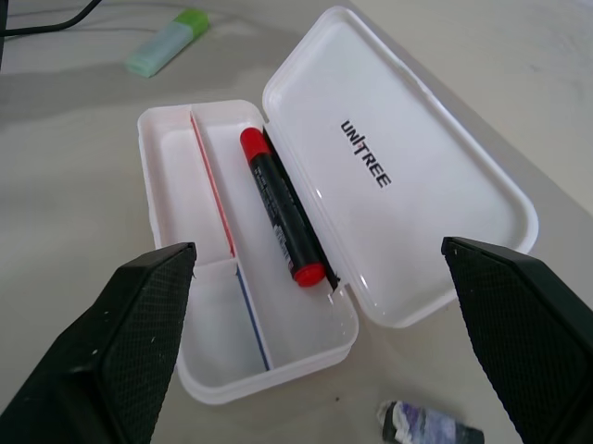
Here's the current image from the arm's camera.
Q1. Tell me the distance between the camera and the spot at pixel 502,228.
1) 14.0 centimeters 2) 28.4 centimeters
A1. 1

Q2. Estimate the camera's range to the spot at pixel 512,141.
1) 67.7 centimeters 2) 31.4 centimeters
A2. 2

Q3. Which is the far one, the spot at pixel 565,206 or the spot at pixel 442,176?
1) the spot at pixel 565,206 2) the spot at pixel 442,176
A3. 1

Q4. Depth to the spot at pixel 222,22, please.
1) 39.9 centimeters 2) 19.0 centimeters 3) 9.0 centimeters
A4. 1

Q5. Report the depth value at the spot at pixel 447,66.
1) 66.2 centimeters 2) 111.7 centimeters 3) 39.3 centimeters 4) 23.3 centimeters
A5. 3

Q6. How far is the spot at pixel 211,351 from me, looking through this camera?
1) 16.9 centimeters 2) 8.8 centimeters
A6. 1

